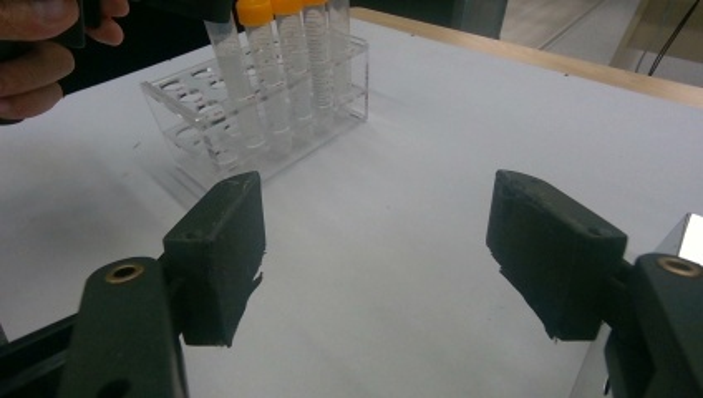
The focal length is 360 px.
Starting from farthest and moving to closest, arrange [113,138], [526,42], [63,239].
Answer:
[526,42] → [113,138] → [63,239]

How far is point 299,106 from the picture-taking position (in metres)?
0.281

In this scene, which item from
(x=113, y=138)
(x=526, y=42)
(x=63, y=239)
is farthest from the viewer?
(x=526, y=42)

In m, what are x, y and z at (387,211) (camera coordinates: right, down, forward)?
(0.025, 0.009, 0.254)

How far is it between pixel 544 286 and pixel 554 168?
0.236 meters

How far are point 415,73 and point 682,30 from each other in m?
1.255

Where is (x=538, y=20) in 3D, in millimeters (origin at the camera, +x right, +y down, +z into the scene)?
(1285, -1224, 2459)

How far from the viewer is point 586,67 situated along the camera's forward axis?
1.466 ft

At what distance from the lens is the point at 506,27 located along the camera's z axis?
2369 mm

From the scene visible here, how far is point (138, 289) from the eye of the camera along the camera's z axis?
0.062 m

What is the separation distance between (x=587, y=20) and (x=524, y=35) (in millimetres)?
567

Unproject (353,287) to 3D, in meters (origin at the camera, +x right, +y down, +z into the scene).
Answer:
(0.002, 0.052, 0.211)

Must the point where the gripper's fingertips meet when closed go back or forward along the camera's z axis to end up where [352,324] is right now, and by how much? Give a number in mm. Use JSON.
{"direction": "forward", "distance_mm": 83}

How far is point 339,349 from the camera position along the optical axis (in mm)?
186

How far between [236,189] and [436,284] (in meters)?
0.155

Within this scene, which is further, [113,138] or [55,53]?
[113,138]

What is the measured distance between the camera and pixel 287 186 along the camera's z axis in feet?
0.905

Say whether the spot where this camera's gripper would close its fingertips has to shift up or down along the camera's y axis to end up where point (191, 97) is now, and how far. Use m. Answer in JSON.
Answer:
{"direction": "up", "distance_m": 0.076}

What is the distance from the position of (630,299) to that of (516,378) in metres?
0.129

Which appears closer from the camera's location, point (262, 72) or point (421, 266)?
point (421, 266)

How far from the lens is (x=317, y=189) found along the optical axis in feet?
0.895

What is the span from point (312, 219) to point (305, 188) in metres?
0.033

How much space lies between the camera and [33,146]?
12.80 inches

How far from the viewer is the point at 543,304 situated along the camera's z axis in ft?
0.268

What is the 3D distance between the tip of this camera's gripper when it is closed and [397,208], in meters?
0.146

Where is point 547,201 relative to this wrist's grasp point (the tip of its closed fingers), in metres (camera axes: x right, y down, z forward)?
(0.036, -0.006, -0.031)

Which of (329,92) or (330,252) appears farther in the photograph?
(329,92)
